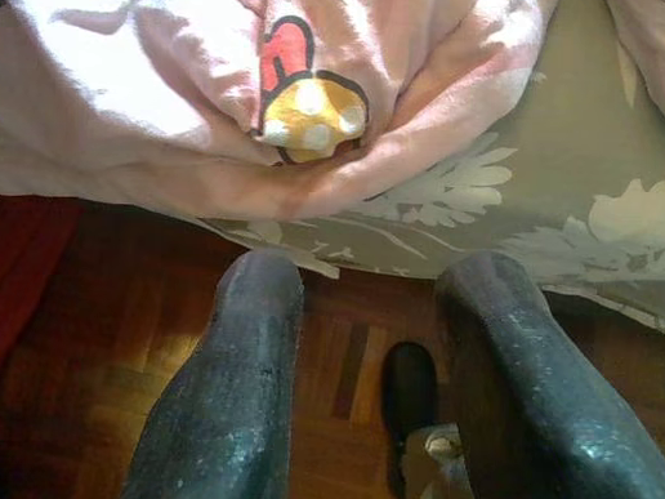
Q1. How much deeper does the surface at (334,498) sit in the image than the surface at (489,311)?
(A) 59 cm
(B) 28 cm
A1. A

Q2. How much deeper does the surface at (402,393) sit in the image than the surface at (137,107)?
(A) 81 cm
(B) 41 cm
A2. B

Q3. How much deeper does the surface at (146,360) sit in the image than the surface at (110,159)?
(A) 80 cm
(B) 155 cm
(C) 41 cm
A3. C

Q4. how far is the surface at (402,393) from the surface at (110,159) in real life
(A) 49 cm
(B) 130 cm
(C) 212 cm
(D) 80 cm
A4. A

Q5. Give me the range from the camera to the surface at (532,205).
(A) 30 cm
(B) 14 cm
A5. A

